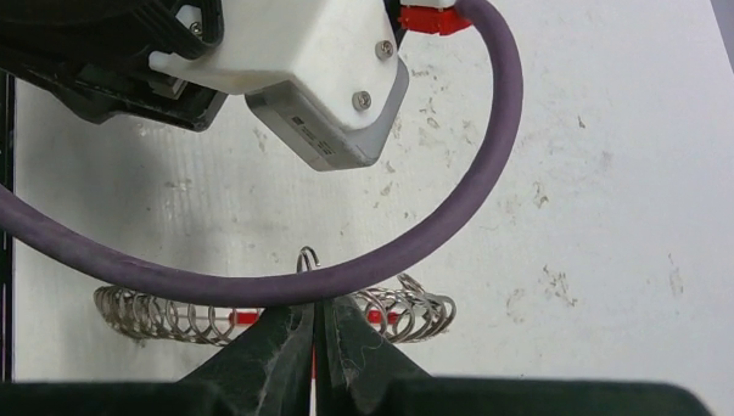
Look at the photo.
Question: From this vantage point, how far off is the spot at (37,338)?
Answer: The camera is separated from the spot at (37,338) by 0.225 metres.

Question: From this vantage point, how far off is the spot at (683,332)?
Answer: The camera is separated from the spot at (683,332) by 0.459 metres.

Question: From this vantage point, how far off is the spot at (460,318)?
Answer: The camera is separated from the spot at (460,318) by 0.347 metres.

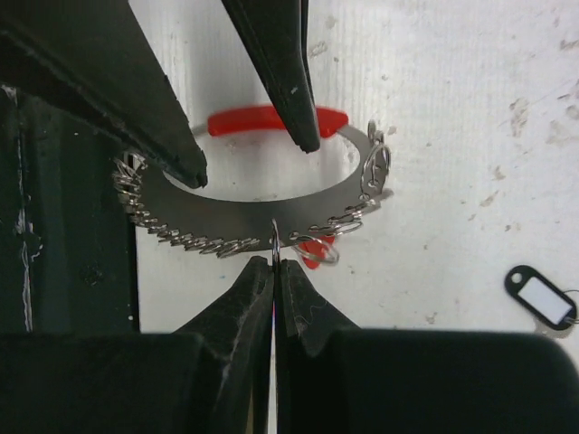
Question: From this vantage point, how far off is the spot at (498,323)?
Answer: The camera is separated from the spot at (498,323) by 0.243 metres.

Question: From this vantage point, how far off is the spot at (199,158)?
Answer: The camera is separated from the spot at (199,158) by 0.134 metres.

Question: From this vantage point, how far off is the spot at (163,23)?
Answer: The camera is separated from the spot at (163,23) by 0.223 metres.

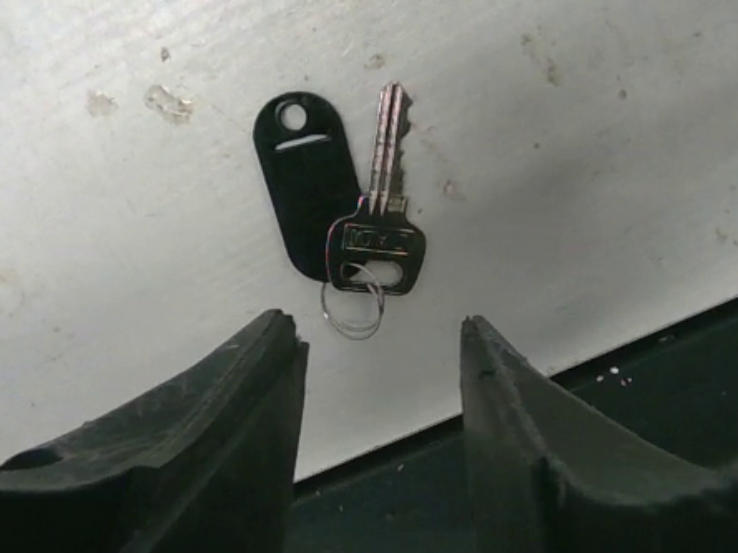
Question: From this vantage point, how far off is the spot at (388,520)?
Answer: The camera is separated from the spot at (388,520) by 0.214 metres.

Question: From this vantage point, how far off is the spot at (364,528)?
Answer: The camera is separated from the spot at (364,528) by 0.215 metres.

Question: From this vantage point, how far off is the spot at (695,205)?
Answer: The camera is separated from the spot at (695,205) by 0.175 metres.

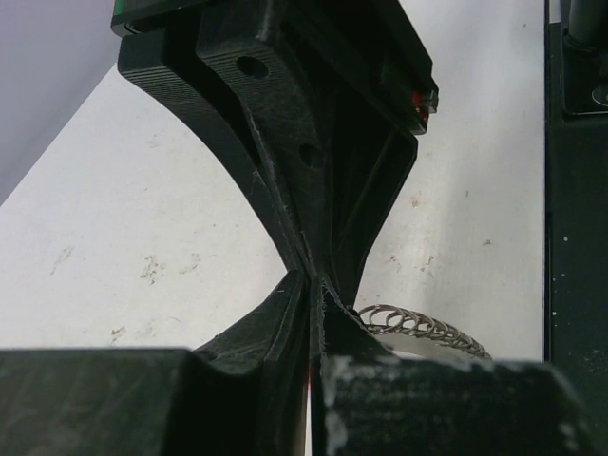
Question: From this vantage point, how far off is the spot at (307,117)?
Answer: The camera is separated from the spot at (307,117) by 0.108 metres.

Question: From this vantage point, how far off is the spot at (492,324)?
Answer: The camera is separated from the spot at (492,324) by 0.266 metres.

Question: From this vantage point, how far off is the spot at (135,294)?
Answer: The camera is separated from the spot at (135,294) by 0.408 metres.

